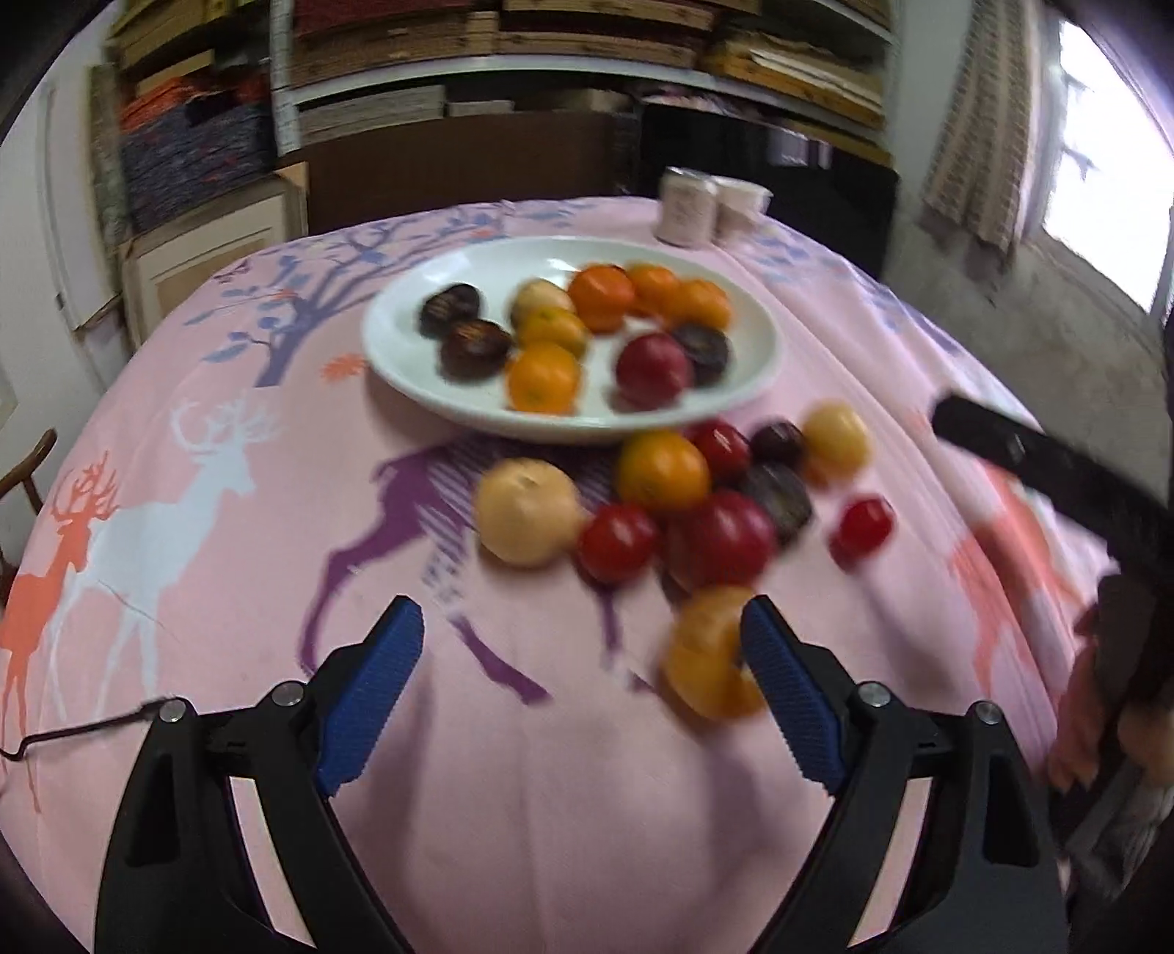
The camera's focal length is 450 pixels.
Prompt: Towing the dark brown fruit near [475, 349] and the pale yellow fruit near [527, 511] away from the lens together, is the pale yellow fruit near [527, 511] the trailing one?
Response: yes

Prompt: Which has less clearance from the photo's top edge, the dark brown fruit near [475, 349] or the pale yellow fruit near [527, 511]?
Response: the dark brown fruit

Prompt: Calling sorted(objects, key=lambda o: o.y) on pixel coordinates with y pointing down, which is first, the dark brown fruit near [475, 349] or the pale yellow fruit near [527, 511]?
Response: the dark brown fruit

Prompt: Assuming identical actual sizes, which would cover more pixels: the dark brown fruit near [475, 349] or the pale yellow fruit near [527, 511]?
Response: the pale yellow fruit

